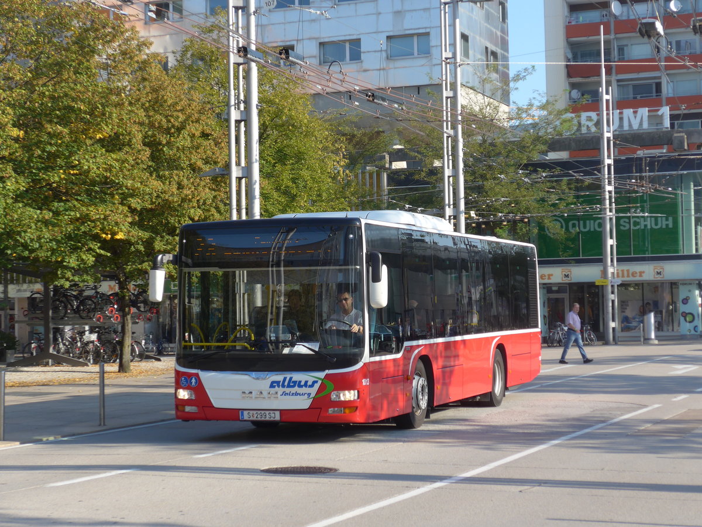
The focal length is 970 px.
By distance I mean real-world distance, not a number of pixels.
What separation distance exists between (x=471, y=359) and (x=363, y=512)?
8.19 m

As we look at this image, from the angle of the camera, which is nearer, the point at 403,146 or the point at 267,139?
the point at 267,139

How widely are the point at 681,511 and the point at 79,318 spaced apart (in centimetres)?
3037

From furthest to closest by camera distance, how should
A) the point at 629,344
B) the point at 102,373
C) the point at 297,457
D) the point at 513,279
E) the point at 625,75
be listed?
the point at 625,75, the point at 629,344, the point at 513,279, the point at 102,373, the point at 297,457

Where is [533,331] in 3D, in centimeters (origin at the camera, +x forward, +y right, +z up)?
(1952, 368, -138)

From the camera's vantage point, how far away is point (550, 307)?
50.4m

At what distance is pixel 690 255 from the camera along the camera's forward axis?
47.1 metres

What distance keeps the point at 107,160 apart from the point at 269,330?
1088cm

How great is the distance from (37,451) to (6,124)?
8856 millimetres

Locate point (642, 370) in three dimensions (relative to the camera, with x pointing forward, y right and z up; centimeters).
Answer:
(2511, 756, -279)

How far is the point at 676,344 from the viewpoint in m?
40.8

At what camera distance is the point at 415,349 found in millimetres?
13414

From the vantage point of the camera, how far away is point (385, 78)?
192 feet

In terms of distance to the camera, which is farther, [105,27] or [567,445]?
[105,27]

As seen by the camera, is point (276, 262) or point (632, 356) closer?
point (276, 262)

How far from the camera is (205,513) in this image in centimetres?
773

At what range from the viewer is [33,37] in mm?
21828

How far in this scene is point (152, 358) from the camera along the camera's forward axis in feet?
115

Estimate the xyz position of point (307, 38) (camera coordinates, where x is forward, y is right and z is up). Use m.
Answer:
(59.88, -2.70, 13.94)

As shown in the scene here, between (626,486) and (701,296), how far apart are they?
4135 cm

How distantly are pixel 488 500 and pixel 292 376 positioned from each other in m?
4.23

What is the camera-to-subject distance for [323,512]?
777cm

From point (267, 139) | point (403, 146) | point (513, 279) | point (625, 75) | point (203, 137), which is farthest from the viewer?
point (625, 75)
